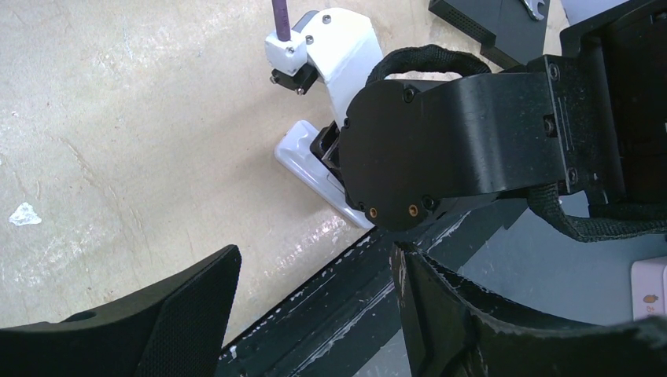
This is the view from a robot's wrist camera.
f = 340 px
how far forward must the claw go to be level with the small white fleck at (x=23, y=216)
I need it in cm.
7.1cm
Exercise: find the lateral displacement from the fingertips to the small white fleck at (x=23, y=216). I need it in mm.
Left by 225mm
